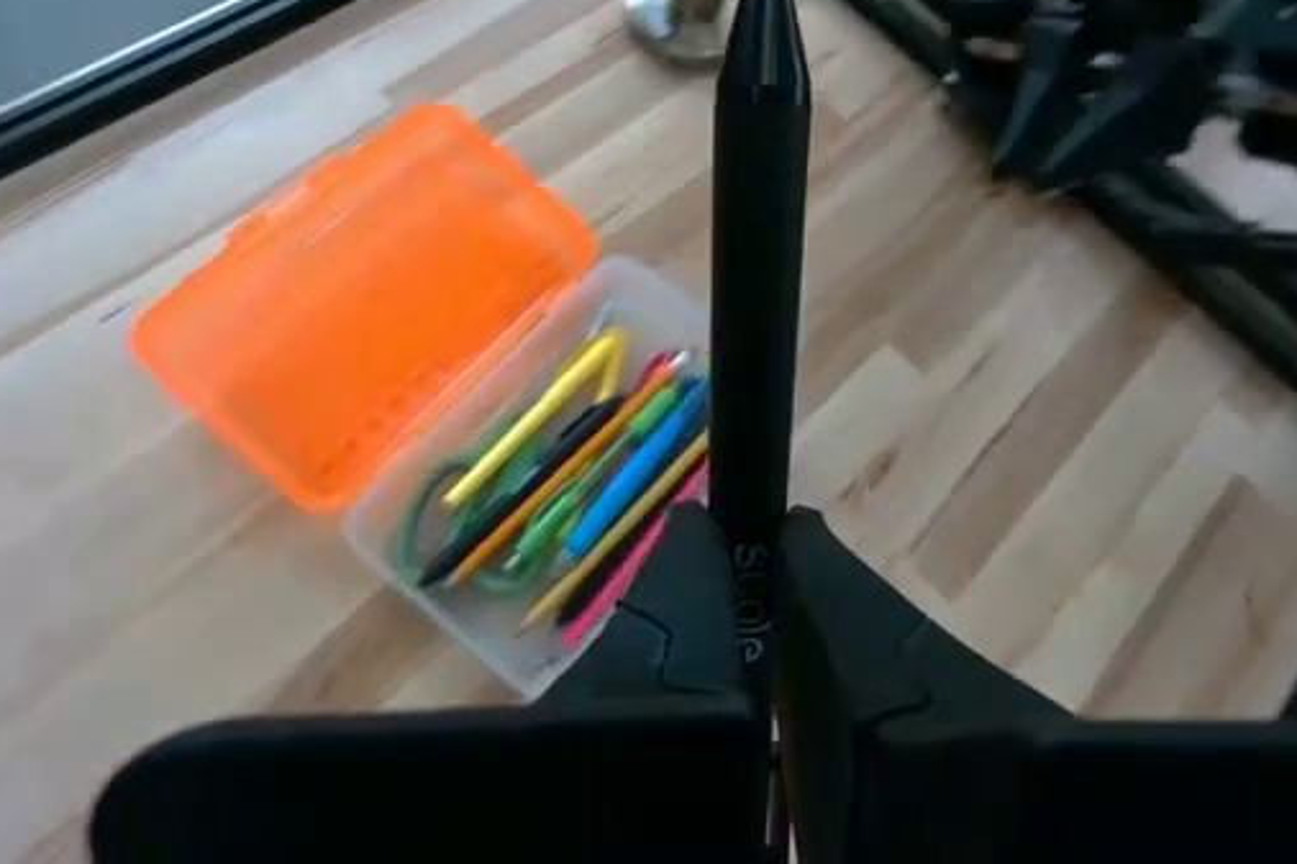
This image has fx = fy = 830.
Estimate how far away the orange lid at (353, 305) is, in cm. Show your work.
True size: about 21.8 cm
Edges: (219, 432), (512, 157)
Size in the image = sqrt((512 - 219)^2 + (432 - 157)^2) = 402 px
Distance from the camera = focal length * true size / size in the image = 830 * 21.8 / 402 = 45.0 cm
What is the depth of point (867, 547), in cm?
48.0
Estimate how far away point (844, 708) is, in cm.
6.4
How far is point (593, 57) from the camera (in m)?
0.57
